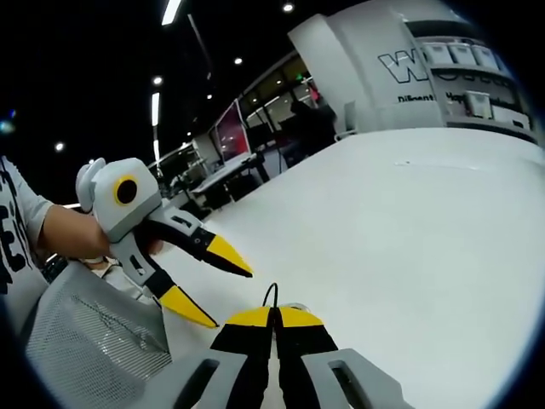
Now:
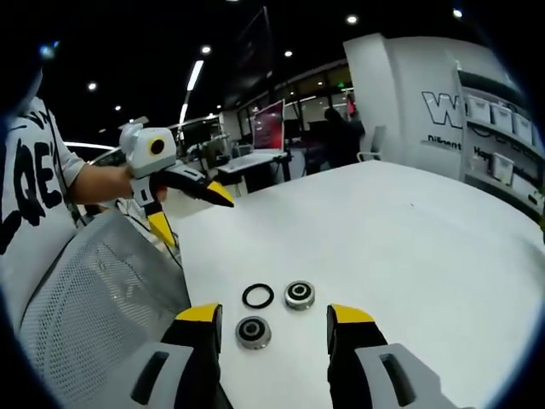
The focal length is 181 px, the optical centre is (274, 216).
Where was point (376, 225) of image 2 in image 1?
[374, 197]
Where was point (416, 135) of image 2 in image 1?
[386, 101]
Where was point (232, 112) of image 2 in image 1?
[204, 135]
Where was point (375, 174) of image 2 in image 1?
[355, 148]
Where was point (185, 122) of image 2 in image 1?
[161, 158]
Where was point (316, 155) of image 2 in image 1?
[294, 152]
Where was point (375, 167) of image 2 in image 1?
[354, 141]
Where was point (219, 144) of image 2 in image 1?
[200, 170]
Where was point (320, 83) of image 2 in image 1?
[279, 81]
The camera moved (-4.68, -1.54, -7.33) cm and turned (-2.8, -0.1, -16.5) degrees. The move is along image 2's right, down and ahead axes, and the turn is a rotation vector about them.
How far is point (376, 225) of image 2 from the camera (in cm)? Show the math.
Same point in image 1: (374, 197)
Lens distortion: too large to triangulate
Estimated depth ~ 35.3 cm
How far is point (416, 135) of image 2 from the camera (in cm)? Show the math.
Same point in image 1: (386, 101)
Lens distortion: too large to triangulate
Estimated depth ~ 130.3 cm
